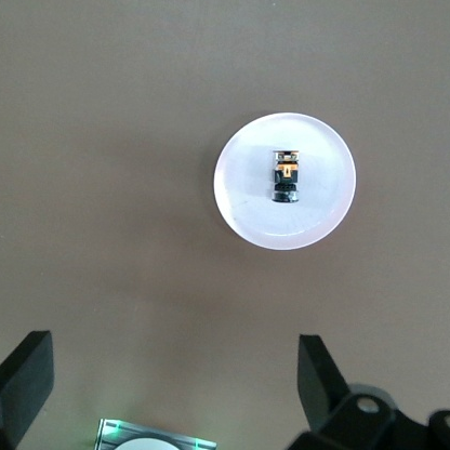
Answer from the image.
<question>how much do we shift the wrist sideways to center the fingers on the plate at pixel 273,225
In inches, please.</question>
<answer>right: 4.2</answer>
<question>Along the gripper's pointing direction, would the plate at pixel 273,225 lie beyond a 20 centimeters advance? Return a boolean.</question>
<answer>True</answer>
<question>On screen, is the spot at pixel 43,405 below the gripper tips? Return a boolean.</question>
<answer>True</answer>
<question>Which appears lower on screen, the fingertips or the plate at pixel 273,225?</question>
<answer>The fingertips</answer>
